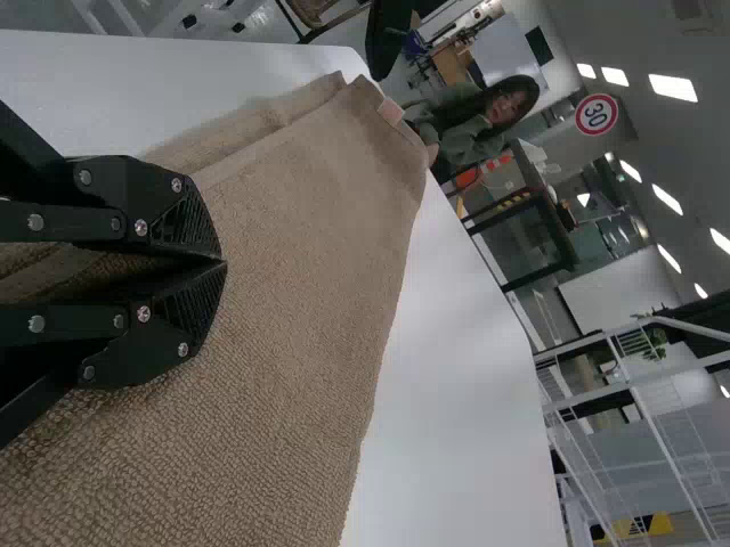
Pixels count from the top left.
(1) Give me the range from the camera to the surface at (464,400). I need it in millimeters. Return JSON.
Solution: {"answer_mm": 396}
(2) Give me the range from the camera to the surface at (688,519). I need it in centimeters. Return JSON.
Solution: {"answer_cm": 189}
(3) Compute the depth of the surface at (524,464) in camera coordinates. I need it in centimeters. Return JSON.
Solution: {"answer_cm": 45}
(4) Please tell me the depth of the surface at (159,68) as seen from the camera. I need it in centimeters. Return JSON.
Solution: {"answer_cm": 25}
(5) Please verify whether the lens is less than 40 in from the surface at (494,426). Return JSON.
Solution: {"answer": true}
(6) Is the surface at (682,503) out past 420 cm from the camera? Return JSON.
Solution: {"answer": false}
